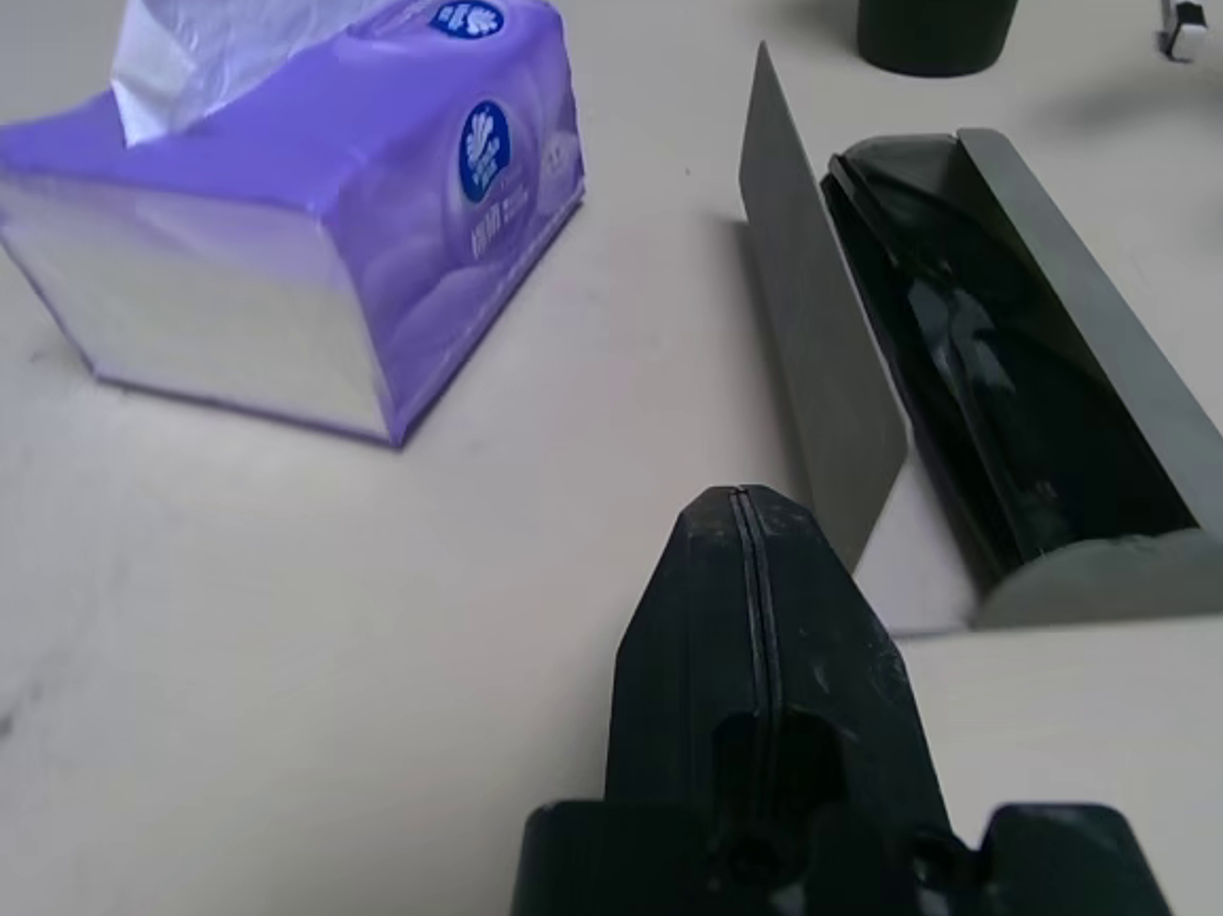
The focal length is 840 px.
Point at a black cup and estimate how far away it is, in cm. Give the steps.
Position in the image: (938, 13)
Edges: (860, 15), (1012, 15)
Span in pixels = 1012 - 860 = 152 px
True span ≈ 5.8 cm
Depth = focal length · true span / span in pixels = 840 · 5.8 / 152 = 32.1 cm
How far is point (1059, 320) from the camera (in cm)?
18.3
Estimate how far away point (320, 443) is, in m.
0.20
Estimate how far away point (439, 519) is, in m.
0.18
